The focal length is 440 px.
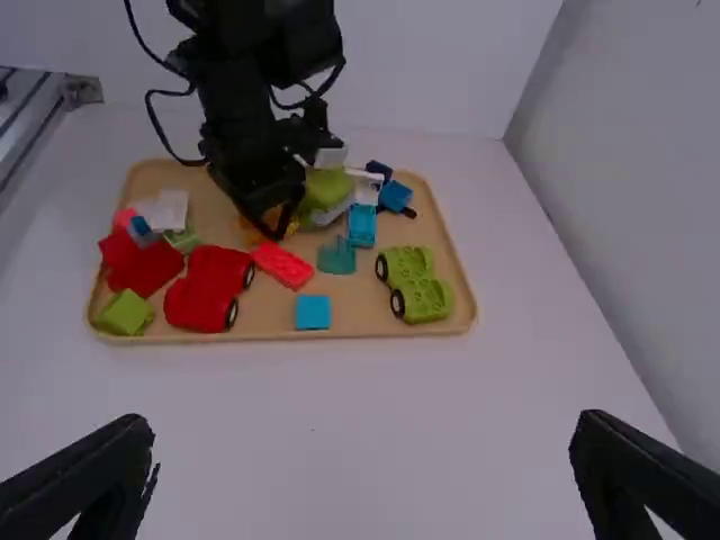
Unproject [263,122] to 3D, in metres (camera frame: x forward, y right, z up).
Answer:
(0.374, -0.083, 0.130)

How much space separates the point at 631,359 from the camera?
0.501m

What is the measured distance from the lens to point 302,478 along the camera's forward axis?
338 mm

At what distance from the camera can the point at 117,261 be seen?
406 millimetres

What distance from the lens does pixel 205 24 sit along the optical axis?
0.291m

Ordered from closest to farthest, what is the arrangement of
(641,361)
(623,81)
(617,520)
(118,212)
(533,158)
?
(617,520), (118,212), (641,361), (623,81), (533,158)

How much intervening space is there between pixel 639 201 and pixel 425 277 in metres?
0.266

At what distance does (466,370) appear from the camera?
430 millimetres

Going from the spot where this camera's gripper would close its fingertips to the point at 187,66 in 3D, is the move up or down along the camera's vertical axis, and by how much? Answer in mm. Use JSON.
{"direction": "up", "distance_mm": 190}

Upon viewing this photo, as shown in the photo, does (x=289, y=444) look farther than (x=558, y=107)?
No

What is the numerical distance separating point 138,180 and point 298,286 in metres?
0.249

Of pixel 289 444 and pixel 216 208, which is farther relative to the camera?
pixel 216 208

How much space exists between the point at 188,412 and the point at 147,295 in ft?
0.414

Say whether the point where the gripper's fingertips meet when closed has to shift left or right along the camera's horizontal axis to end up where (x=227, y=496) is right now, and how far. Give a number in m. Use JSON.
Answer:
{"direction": "left", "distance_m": 0.098}

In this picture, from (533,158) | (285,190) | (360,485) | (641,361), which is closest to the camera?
(360,485)

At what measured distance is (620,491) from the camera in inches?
3.18

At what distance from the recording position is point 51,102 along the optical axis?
0.560 meters

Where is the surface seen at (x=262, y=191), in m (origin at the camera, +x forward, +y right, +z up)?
(0.394, -0.088, 0.075)

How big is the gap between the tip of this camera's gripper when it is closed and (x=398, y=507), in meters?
0.282

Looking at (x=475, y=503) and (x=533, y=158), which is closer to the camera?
(x=475, y=503)

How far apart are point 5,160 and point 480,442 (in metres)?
0.563

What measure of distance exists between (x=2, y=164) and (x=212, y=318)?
30.2 centimetres

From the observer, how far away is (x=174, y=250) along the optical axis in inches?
17.22

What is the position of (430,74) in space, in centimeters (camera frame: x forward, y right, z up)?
(65.5, 10.3, 29.9)

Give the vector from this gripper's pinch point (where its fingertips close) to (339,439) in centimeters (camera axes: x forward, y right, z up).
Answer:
(26.8, -1.9, -10.0)

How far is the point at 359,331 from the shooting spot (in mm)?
432
